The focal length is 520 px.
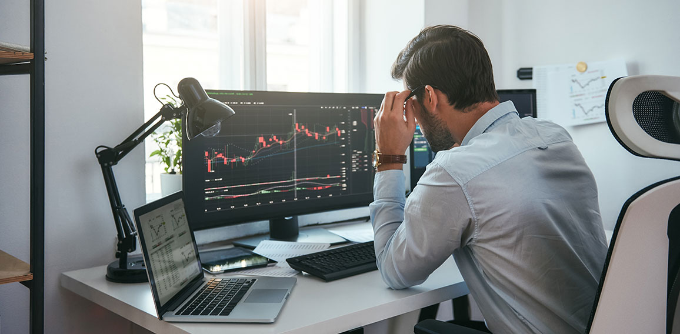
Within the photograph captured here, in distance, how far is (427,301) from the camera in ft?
3.83

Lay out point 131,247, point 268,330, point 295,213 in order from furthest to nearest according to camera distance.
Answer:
point 295,213 → point 131,247 → point 268,330

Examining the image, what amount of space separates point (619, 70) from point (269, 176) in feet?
5.04

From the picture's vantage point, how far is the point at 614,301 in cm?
74

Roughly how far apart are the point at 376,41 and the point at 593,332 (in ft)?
6.10

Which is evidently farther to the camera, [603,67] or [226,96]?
[603,67]

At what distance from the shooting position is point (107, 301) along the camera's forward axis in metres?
1.17

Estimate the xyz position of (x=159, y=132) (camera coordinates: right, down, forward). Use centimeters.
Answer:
(-56, -11, 162)

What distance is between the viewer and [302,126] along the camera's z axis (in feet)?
5.36

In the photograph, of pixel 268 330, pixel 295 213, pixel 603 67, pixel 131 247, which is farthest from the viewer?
pixel 603 67

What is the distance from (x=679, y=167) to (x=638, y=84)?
1565 millimetres

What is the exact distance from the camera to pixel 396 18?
2340 millimetres

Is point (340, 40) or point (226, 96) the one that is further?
point (340, 40)

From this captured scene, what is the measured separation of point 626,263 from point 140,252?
125 cm

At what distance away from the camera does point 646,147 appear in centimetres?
69

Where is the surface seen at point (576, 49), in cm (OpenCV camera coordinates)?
(104, -52, 230)

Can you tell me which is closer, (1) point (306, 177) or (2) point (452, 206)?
(2) point (452, 206)

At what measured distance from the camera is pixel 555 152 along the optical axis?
3.54 feet

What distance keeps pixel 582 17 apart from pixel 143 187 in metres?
1.92

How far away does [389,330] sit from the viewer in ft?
6.83

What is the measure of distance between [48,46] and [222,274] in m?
0.72

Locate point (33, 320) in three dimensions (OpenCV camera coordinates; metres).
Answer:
(-0.60, 0.30, 1.01)

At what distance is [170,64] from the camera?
6.16 feet
